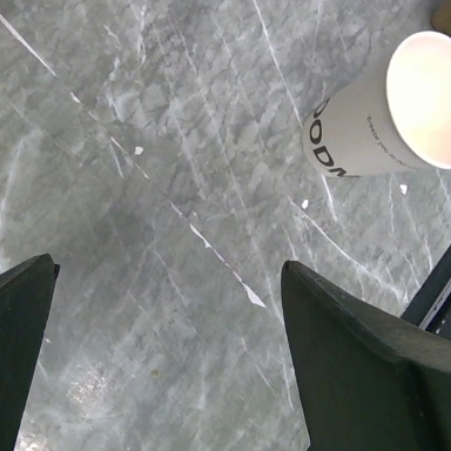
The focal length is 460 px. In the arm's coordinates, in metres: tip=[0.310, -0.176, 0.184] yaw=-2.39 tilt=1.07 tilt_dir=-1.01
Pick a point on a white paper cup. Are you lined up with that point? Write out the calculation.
White paper cup: at (416, 112)
Spot straight below the gripper: (92, 277)
Error right in the image ~ 0.201 m
Error up in the image ~ 0.114 m
Image right, in the arm's axes = (cos(yaw), sin(yaw)) = (cos(-2.39), sin(-2.39)) = (-0.731, -0.683)
Image up, in the arm's axes = (-sin(yaw), cos(yaw)) = (0.683, -0.731)
Move = error right * image right + error up * image up = 0.201 * (-0.731, -0.683) + 0.114 * (0.683, -0.731) = (-0.069, -0.221) m
Target = tip + move = (0.310, -0.176) + (-0.069, -0.221) = (0.241, -0.397) m
Distance to move = sqrt((-0.069)**2 + (-0.221)**2) = 0.232 m
Lined up (within 0.02 m)? 0.232 >= 0.02, so no
